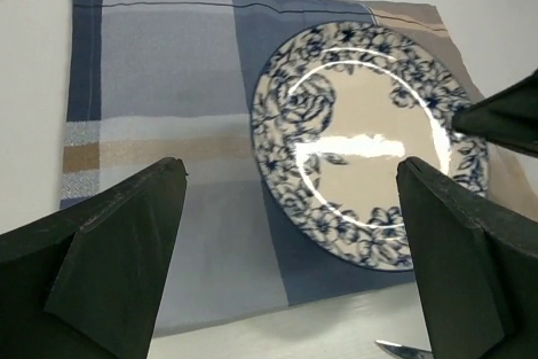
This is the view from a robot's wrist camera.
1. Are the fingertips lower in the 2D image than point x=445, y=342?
No.
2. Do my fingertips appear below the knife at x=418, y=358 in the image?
No.
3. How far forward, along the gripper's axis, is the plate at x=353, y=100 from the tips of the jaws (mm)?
About 164mm.
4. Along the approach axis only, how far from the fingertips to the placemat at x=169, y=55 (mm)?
About 287mm.
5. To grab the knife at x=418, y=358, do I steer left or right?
Right.
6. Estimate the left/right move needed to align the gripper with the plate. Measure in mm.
Right by 44mm.
